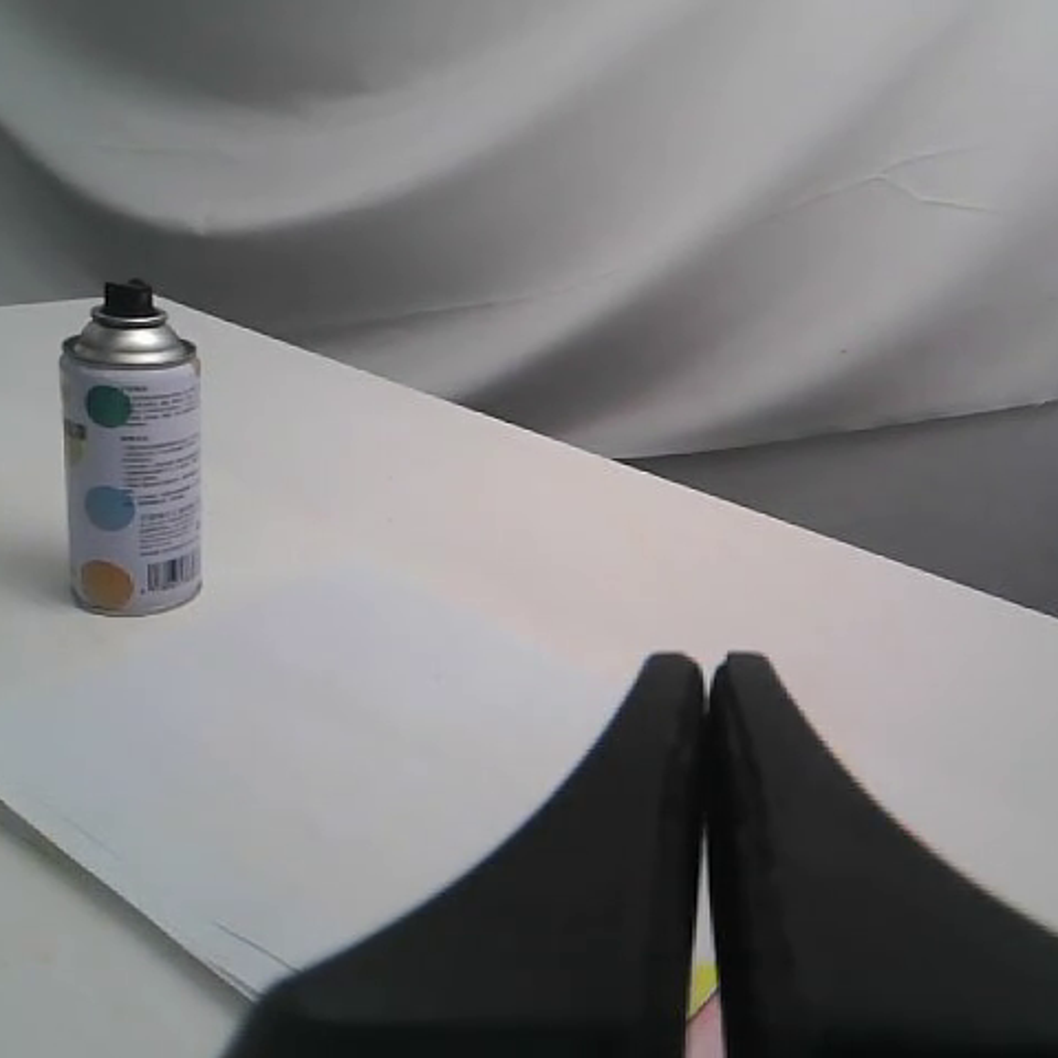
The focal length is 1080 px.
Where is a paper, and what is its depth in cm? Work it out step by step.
Position in the image: (283, 772)
Opposite edges: (87, 868), (556, 658)
Size in pixels = √((556 - 87)² + (868 - 658)²) = 514 px
Real size ≈ 22.7 cm
Distance = focal length × real size / size in pixels = 1080 × 22.7 / 514 = 47.7 cm
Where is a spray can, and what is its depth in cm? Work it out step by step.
Position in the image: (131, 375)
Opposite edges: (130, 283), (130, 613)
Size in pixels = 613 - 283 = 330 px
Real size ≈ 16.4 cm
Distance = focal length × real size / size in pixels = 1080 × 16.4 / 330 = 53.7 cm
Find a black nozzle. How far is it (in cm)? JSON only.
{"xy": [126, 298], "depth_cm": 52.0}
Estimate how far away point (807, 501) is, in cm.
108.8
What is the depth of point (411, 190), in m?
1.213
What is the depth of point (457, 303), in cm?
123.1
